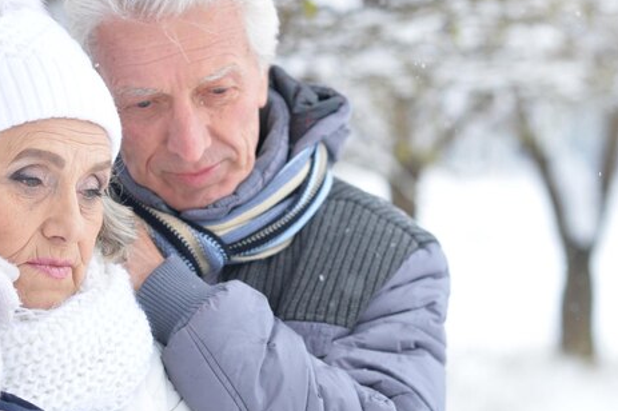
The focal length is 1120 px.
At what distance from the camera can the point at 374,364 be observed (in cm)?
233

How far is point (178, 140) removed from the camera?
93.0 inches

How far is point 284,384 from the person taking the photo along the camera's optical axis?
6.89 ft

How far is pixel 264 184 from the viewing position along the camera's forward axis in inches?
98.5

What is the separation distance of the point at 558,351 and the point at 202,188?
8.71 meters

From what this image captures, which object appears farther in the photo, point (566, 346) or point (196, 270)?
point (566, 346)

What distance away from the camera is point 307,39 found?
211 inches

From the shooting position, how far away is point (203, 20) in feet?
7.72

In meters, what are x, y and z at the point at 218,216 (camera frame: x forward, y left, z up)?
(2.46, 0.20, -0.02)

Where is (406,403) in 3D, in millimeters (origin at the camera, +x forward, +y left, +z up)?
(2310, -199, -404)

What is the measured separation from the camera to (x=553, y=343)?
435 inches

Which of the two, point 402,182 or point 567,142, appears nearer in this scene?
point 402,182

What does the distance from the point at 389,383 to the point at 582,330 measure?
843 cm

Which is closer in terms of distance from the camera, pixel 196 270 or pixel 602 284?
pixel 196 270

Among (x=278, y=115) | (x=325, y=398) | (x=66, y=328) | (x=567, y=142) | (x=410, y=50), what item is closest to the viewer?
(x=66, y=328)

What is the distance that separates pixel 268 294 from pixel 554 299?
36.7 ft

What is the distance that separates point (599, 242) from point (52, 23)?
30.3 ft

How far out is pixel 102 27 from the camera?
238 centimetres

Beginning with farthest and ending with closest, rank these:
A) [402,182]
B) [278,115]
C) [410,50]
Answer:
[402,182] > [410,50] > [278,115]

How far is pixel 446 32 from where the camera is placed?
21.4 feet

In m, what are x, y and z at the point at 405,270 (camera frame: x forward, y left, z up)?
(2.51, -0.21, -0.14)

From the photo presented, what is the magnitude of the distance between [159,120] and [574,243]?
8438mm

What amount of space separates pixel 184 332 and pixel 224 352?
8 centimetres
